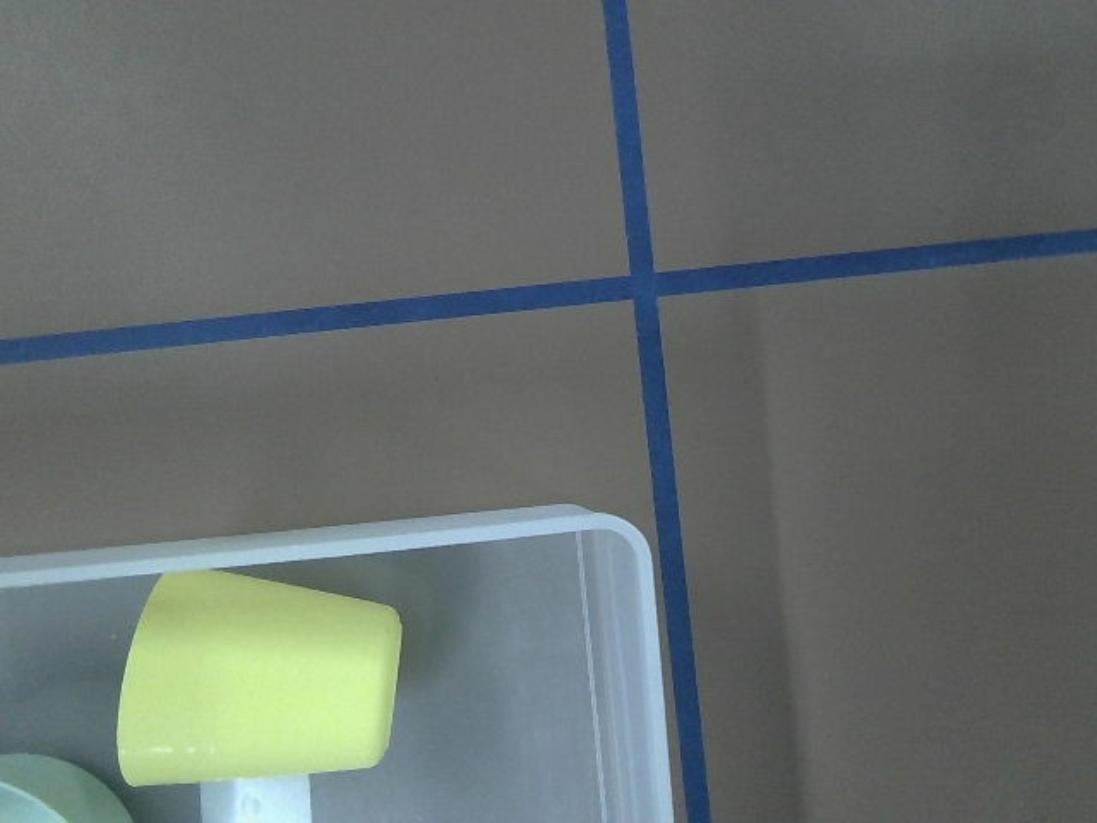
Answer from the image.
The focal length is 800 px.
Prompt: How wide should I open the fingers to get around the cup?
Response: ~88 mm

Prompt: Work out how far the bowl seen at (29, 794) is from the cup seen at (256, 700).
Response: ~116 mm

Prompt: What's the distance to the bowl from the camera position?
Response: ~300 mm

